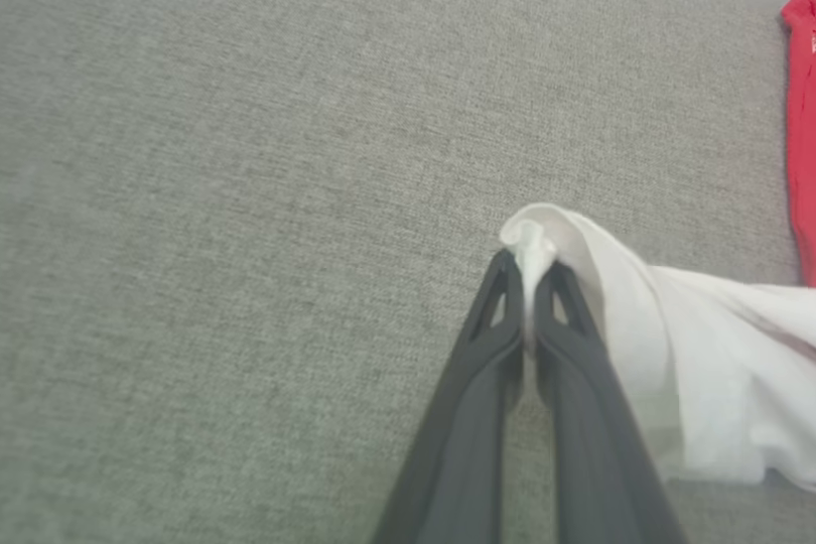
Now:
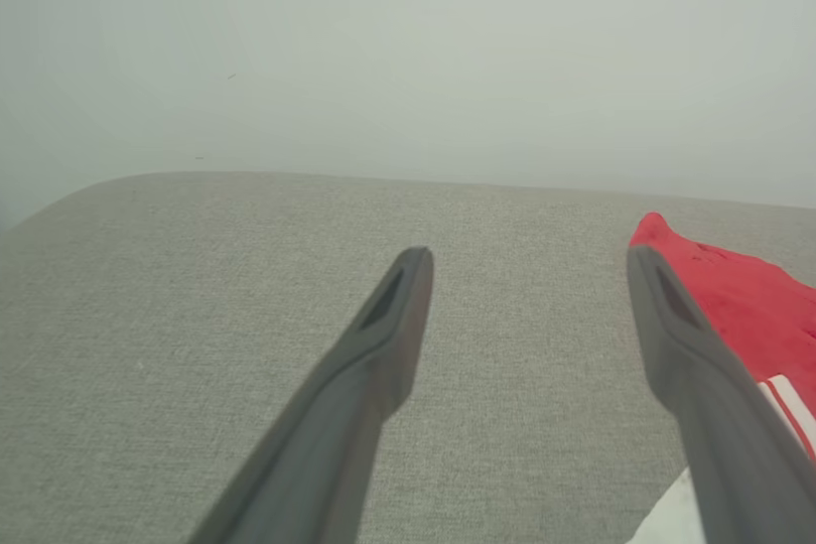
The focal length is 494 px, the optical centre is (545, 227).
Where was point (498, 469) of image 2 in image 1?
[644, 184]
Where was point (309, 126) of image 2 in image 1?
out of view
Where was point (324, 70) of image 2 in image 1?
out of view
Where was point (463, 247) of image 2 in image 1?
out of view
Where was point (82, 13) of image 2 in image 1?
out of view
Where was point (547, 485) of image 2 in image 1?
[699, 215]
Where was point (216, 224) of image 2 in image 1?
out of view
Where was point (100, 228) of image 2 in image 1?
out of view
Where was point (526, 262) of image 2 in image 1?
out of view
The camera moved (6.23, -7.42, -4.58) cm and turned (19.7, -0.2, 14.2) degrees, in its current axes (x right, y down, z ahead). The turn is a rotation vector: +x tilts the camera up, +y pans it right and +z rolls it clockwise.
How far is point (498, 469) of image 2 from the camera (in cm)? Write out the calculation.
Same point in image 1: (644, 184)
Lens distortion: small
Without the rotation = (644, 184) rotated by (-19.7, 0.2, -14.2) degrees = (655, 331)
Disparity in x = 655 − 498 = 157 px
Pixels from centre = 655 − 545 = 110 px
Depth = (focal length × move right − pixels from centre × move ahead) / disparity = (494 × 6.23 − 110 × (-4.58)) / 157 = (3077.62 − (-503.8)) / 157 = 3581.42 / 157 = 22.8 cm
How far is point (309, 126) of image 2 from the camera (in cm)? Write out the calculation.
Same point in image 1: out of view, so can't triangulate
Depth ≈ 61.2 cm
